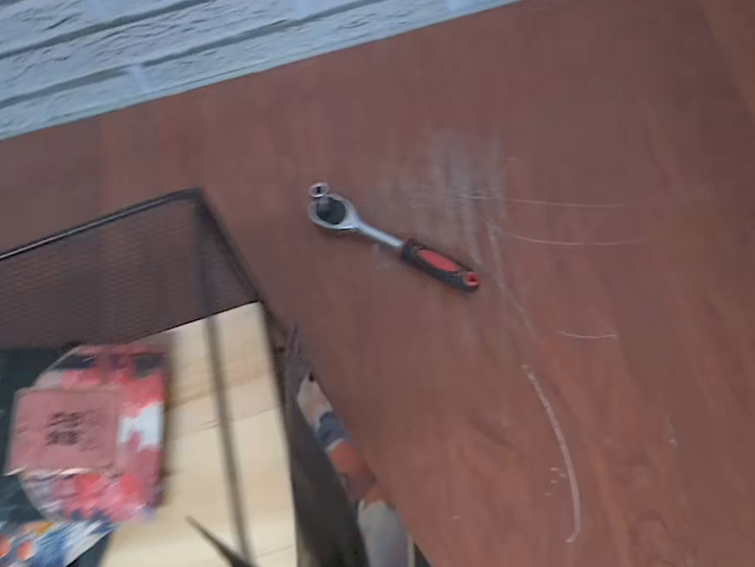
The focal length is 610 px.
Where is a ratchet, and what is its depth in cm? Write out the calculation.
Pixel: (388, 240)
Edge pixels: (308, 196), (472, 292)
Size in the image = √((472 - 308)² + (292 - 196)²) = 190 px
Physical size ≈ 15.4 cm
Distance from the camera = focal length · physical size / size in the image = 610 · 15.4 / 190 = 49.4 cm
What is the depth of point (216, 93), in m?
0.588
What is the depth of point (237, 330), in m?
0.306
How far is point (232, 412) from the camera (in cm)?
29.2
